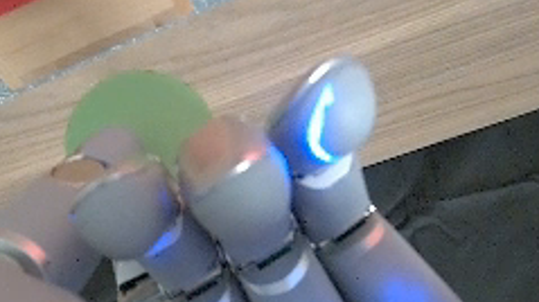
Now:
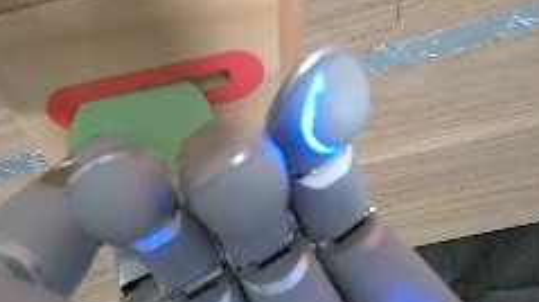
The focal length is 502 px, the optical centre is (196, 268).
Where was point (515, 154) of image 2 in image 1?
[434, 55]
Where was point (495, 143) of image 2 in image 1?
[412, 44]
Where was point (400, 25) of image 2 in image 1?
out of view
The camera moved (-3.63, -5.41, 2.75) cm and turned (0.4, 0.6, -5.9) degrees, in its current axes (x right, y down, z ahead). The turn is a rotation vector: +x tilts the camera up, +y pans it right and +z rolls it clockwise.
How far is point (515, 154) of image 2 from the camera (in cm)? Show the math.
In image 1: (434, 55)
Lens distortion: small, but non-square pixels can throw off triangulation
Depth by eye: about 36.6 cm
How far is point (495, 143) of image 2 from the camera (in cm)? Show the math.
In image 1: (412, 44)
Lens distortion: small, but non-square pixels can throw off triangulation
Depth by eye: about 35.2 cm
